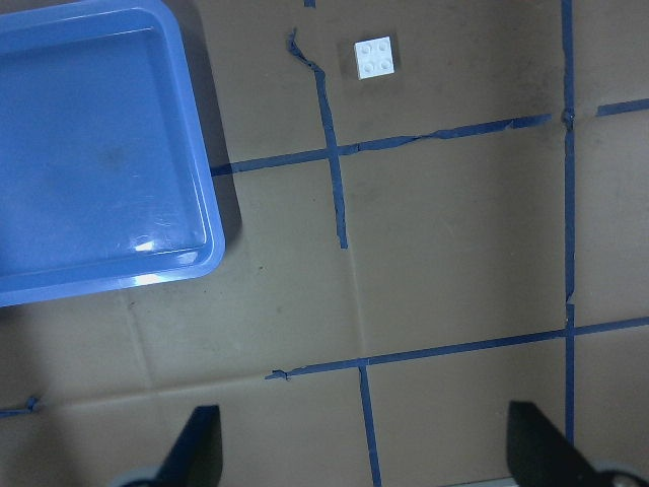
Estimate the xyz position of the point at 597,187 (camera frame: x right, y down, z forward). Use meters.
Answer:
(0.280, -0.058, 0.486)

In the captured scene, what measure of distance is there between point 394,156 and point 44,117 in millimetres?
348

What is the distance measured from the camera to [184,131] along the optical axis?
0.463 meters

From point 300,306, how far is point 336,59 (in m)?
0.258

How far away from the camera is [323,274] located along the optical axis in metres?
0.509

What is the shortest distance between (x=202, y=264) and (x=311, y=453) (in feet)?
0.904

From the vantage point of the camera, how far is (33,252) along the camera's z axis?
499 millimetres

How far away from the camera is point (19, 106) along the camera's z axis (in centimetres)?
45.7

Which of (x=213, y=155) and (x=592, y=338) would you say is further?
(x=592, y=338)

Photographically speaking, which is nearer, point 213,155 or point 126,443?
point 213,155

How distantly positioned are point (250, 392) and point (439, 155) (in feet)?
1.109

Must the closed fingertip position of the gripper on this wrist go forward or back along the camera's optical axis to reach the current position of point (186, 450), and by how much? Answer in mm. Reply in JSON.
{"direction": "back", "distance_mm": 43}

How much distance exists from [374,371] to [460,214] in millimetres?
203

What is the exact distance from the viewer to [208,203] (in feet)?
1.488

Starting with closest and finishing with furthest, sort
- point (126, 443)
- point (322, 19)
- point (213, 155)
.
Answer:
point (322, 19)
point (213, 155)
point (126, 443)

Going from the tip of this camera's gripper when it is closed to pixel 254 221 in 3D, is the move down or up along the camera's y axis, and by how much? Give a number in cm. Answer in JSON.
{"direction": "up", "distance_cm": 8.0}

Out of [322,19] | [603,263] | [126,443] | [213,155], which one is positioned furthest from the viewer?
[126,443]

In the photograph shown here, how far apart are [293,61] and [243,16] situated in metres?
0.060

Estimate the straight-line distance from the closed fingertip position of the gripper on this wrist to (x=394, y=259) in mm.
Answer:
353

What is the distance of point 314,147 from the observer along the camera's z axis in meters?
0.472

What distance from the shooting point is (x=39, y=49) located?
0.443 meters

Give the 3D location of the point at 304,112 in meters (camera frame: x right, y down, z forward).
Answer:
(-0.021, -0.129, 0.462)

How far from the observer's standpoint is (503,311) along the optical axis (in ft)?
1.718

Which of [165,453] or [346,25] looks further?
[165,453]

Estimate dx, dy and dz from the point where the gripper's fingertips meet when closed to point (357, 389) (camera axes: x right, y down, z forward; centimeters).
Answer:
(2.4, 11.2, 38.9)

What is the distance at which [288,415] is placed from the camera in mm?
558

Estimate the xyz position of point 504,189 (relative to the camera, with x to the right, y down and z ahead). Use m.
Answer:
(0.183, -0.056, 0.485)
